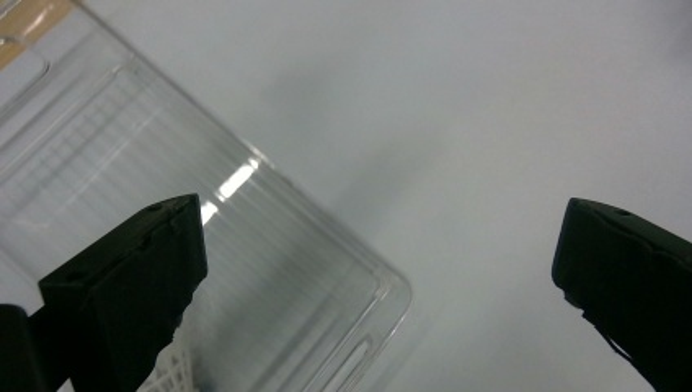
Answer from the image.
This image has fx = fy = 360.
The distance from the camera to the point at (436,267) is 24.0 centimeters.
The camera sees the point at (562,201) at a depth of 25.1 centimeters.
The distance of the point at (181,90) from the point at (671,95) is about 36.7 centimeters.
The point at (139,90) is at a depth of 25.4 centimeters.
